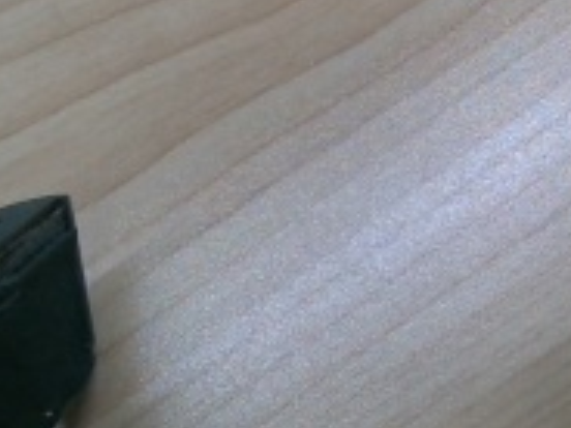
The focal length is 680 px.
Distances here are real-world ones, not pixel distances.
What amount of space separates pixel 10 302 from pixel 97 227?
0.118 feet

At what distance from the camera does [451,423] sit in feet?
0.31

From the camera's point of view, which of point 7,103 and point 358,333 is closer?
point 358,333

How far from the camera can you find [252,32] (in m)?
0.12

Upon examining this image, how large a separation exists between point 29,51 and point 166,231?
44 millimetres

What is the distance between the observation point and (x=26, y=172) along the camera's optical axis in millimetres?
117

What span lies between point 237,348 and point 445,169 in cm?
4.4

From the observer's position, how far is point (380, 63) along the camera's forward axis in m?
0.12

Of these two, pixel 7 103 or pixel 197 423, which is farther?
pixel 7 103

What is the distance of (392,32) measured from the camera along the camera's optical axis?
0.12m

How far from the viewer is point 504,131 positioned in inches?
4.41

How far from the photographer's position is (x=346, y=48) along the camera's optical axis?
121 mm

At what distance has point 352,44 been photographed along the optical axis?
0.12m

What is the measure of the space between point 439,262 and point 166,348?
0.143 ft

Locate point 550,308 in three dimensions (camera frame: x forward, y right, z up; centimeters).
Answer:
(10.0, 4.1, -1.5)

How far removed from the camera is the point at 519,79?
116 mm

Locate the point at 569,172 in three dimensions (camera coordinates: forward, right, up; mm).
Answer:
(108, 48, 7)

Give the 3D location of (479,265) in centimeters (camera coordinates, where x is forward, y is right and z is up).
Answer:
(10.3, 3.1, -0.8)

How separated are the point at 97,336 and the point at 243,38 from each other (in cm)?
5.7

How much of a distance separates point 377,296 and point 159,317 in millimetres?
33
